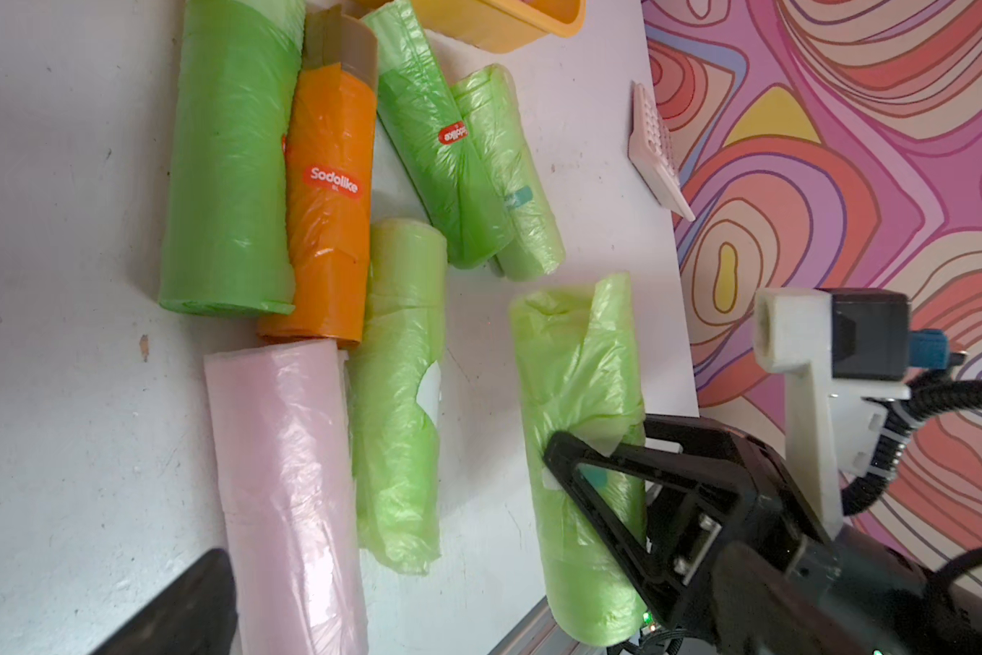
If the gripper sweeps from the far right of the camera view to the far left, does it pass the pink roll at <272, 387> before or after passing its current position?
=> after
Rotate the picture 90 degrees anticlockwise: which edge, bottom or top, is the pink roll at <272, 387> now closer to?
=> bottom
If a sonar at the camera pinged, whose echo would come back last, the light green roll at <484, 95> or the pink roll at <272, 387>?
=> the light green roll
